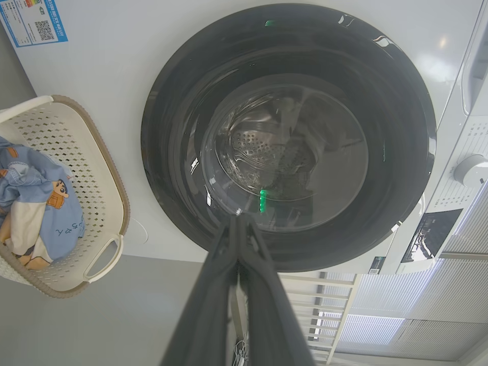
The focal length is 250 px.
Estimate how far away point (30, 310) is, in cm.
43.5
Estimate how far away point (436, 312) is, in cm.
193.3
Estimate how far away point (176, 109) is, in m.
0.379
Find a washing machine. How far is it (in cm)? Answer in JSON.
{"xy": [304, 115], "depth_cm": 42.0}
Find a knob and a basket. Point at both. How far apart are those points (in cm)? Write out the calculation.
Knob: at (474, 169), depth ≈ 39.3 cm
Basket: at (49, 125), depth ≈ 40.2 cm
Offset across the image ≈ 69.4 cm
Depth offset = 40.2 − 39.3 = 0.9 cm
Distance = √(offset across the image² + depth offset²) = √(69.4² + 0.9²) = 69.4 cm
